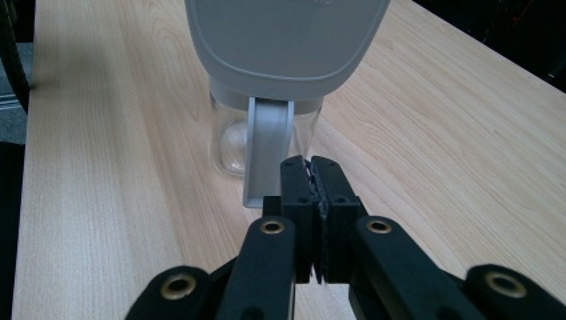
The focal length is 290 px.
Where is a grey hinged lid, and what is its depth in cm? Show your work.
Position in the image: (282, 48)
Opposite edges: (198, 50), (365, 50)
Apparent size = 365 - 198 = 167 px
Real size: about 7.3 cm
Depth = focal length * real size / apparent size = 290 * 7.3 / 167 = 12.7 cm
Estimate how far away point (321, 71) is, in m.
0.133
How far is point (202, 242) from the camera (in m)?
0.189
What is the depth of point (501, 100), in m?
0.360
